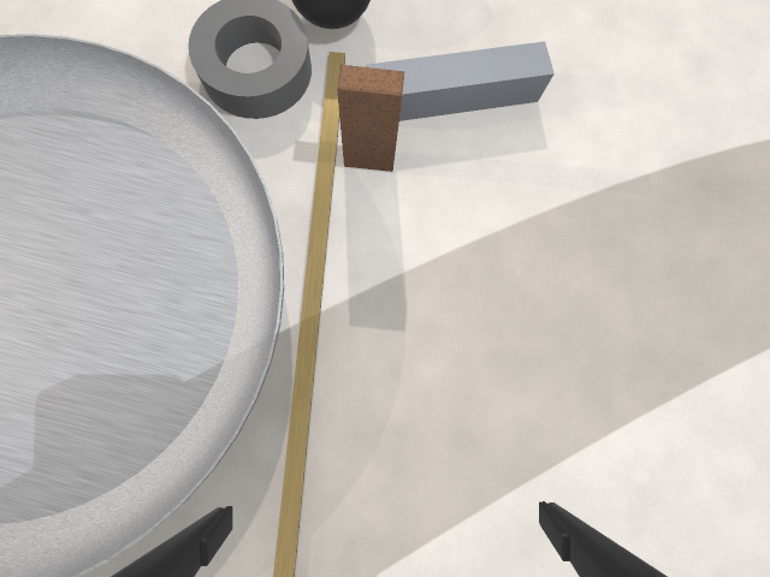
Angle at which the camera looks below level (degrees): 77 deg
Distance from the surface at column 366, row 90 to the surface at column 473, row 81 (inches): 3 in
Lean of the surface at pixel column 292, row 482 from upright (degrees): 90 deg
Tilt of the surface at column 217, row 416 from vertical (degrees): 64 deg
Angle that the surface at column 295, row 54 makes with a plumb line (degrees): 90 deg
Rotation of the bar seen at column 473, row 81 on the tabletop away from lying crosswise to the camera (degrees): 10 deg
